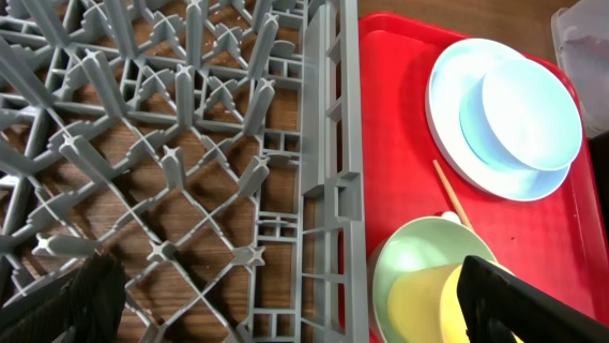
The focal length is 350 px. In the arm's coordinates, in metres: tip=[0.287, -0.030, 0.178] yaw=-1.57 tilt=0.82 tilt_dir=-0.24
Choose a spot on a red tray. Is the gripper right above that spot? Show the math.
Red tray: pixel (544, 234)
Where the gripper would land: (230, 270)
Gap right in the image: about 0.323 m
Gap up in the image: about 0.037 m
Image right, in the arm's axes = (cos(yaw), sin(yaw)) = (cos(-1.57), sin(-1.57)) = (0.001, -1.000)
Image up, in the arm's axes = (-sin(yaw), cos(yaw)) = (1.000, 0.001)
Move = gap right * image right + gap up * image up = 0.323 * (0.001, -1.000) + 0.037 * (1.000, 0.001) = (0.037, -0.323) m
Target = tip + move = (0.287, -0.030) + (0.037, -0.323) = (0.324, -0.353) m
Distance to move = sqrt(0.037^2 + (-0.323)^2) = 0.325 m
Lined up (within 0.02 m)? 0.325 >= 0.02, so no
